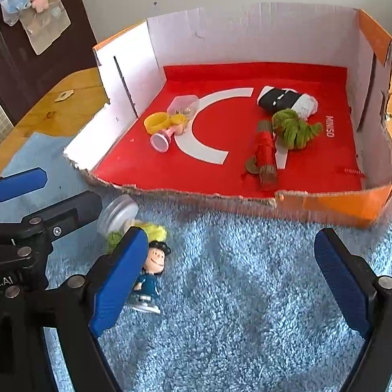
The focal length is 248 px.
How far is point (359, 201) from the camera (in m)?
0.129
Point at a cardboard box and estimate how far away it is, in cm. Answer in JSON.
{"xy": [375, 77], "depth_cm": 17.6}
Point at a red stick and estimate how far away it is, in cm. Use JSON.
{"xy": [265, 154], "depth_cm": 19.7}
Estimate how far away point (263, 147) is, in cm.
20.2
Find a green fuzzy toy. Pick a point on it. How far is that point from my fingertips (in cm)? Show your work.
Where the fingertips would meet: at (230, 233), depth ≈ 12.9 cm
Green fuzzy toy: at (295, 128), depth ≈ 20.2 cm
Ahead = object depth − fingertip depth = 20.2 − 12.9 = 7.3 cm
Right of the fingertips ≈ 5.5 cm
Down from the fingertips ≈ -6.7 cm
Distance = √(ahead² + right² + down²) = √(7.3² + 5.5² + (-6.7)²) = 11.3 cm
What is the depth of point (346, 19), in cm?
21.9
